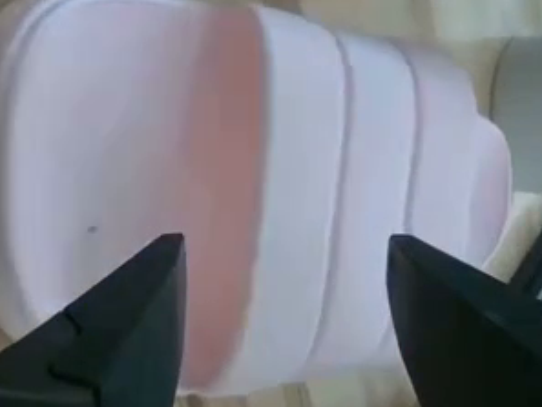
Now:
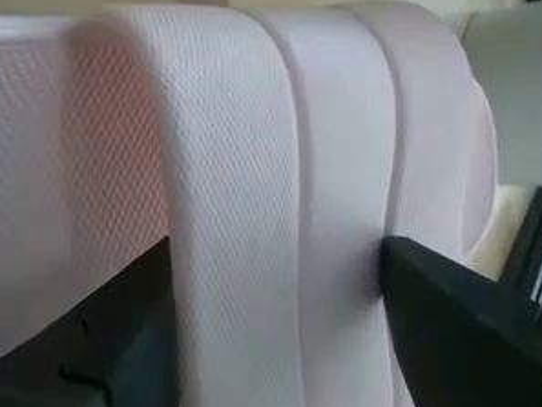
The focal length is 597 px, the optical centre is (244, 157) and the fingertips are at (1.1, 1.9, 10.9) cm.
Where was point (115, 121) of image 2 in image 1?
[231, 93]
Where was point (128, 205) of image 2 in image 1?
[227, 161]
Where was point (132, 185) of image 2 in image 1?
[232, 146]
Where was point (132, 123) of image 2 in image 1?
[241, 95]
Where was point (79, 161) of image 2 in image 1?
[206, 119]
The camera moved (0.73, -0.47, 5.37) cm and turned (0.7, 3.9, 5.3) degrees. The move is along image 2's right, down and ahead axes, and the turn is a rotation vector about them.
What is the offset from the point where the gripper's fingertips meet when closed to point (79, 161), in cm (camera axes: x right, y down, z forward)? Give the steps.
Match in image 1: (206, 119)
Lens distortion: small
With the camera's turn undone = (206, 119) rotated by (-0.7, -3.9, -5.3) degrees = (162, 132)
Parallax in x = 162 - 79 = 83 px
Pixels from centre = 162 - 244 = -82 px
Depth = (focal length * move right - pixels from centre * move ahead) / parallax = (597 * 0.73 - (-82) * 5.37) / 83 = (435.81 - (-440.34)) / 83 = 876.15 / 83 = 10.6 cm
Right of the camera = (x - centre x) * depth / focal length = (79 - 244) * 10.6 / 597 = -2.9 cm
Down from the camera = (y - centre y) * depth / focal length = (161 - 157) * 10.6 / 597 = 0.1 cm
Offset = (right, down, depth) - fingertips = (-2.9, 0.1, 10.6) - (1.1, 1.9, 10.9) = (-4.0, -1.8, -0.3) cm
Between the fingers? maybe
